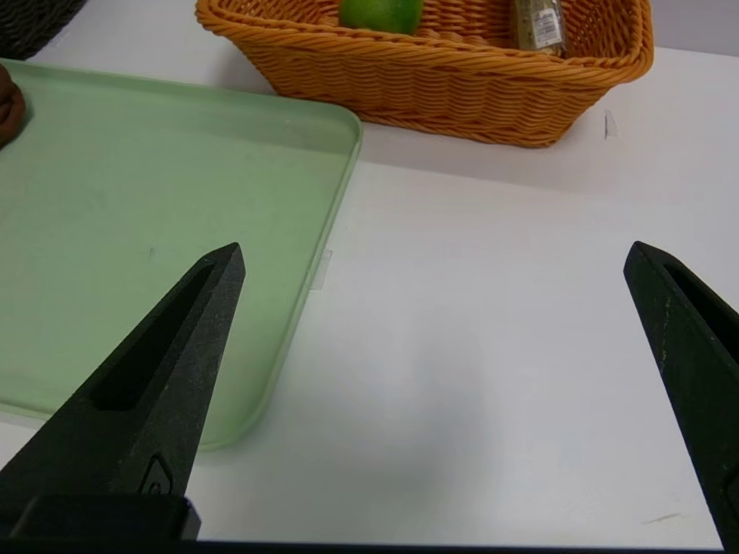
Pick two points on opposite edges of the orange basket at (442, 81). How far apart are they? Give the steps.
True span ≈ 25.6 cm
Edges: (262, 73), (643, 73)
Span in the image = 643 - 262 = 381 px
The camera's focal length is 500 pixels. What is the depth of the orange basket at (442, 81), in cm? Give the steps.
Depth = focal length * true span / span in the image = 500 * 25.6 / 381 = 33.6 cm
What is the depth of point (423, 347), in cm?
28.2
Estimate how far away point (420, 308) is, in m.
0.297
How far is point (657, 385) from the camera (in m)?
0.270
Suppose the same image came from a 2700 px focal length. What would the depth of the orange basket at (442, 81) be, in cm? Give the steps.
Depth = focal length * true span / span in the image = 2700 * 25.6 / 381 = 181.4 cm
